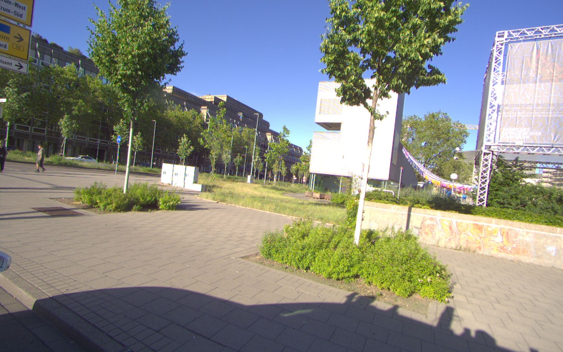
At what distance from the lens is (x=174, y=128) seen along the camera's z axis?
69.1 m

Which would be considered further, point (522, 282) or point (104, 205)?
point (104, 205)

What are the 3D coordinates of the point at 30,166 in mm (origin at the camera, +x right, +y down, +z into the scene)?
(-20003, -1358, 22941)

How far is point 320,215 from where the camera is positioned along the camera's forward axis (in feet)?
35.1

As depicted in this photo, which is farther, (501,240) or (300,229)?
(501,240)

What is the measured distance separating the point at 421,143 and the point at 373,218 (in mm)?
67490

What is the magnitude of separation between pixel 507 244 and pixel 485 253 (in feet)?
1.69

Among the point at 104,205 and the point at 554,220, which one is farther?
the point at 554,220

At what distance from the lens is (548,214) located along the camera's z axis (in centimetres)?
1181

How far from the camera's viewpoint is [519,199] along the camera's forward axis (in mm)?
13115

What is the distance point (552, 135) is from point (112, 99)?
206 feet

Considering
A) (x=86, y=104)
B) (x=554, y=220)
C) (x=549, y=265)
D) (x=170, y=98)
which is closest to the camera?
(x=549, y=265)

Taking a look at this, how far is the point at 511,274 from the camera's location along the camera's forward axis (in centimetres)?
576

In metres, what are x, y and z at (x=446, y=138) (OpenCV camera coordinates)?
(35.72, -9.59, 63.25)

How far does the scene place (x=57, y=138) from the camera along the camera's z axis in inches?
2272

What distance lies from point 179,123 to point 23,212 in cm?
7150

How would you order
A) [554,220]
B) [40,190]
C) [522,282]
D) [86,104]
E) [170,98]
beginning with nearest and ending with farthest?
[522,282], [170,98], [40,190], [554,220], [86,104]

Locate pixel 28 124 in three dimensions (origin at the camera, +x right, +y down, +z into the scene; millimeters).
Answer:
(-47756, -10741, 54319)

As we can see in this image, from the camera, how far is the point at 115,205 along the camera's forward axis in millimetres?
7459

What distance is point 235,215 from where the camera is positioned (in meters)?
9.11

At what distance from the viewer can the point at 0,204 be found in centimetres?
701

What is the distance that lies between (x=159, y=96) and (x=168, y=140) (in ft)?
210

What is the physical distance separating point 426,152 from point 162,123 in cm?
6090
